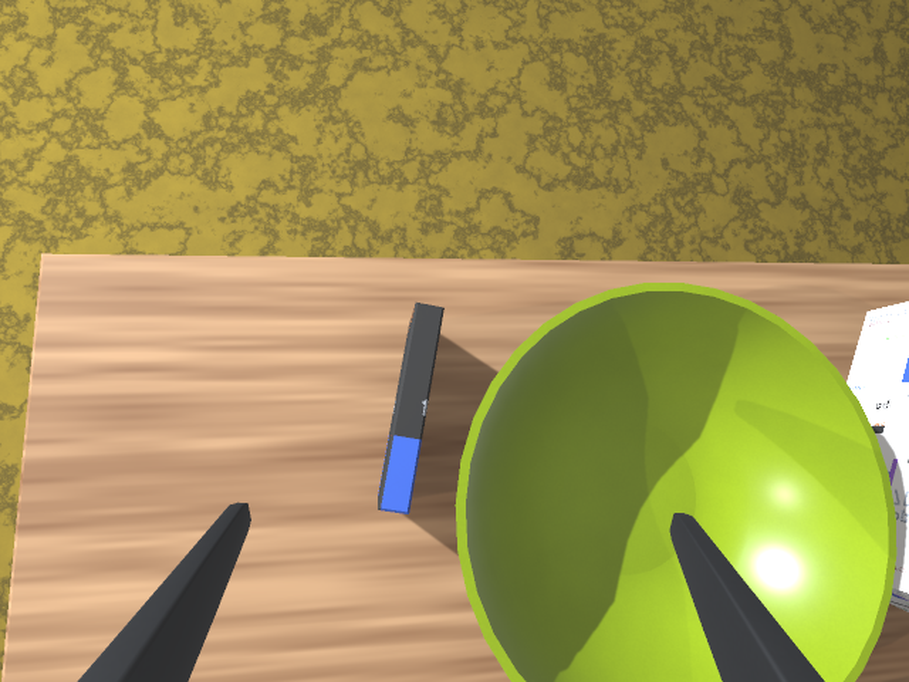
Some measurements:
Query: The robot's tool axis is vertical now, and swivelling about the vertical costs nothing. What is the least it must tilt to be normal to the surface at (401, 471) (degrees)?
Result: 0 degrees
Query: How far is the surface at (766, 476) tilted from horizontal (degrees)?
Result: 46 degrees
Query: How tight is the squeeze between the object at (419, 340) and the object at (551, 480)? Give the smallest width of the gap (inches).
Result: 0.6 in
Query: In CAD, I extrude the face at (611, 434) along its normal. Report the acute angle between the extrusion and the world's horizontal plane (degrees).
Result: 90 degrees
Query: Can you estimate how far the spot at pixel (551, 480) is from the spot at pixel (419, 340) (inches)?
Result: 3.2 in
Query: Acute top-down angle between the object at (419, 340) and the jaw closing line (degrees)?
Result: 82 degrees
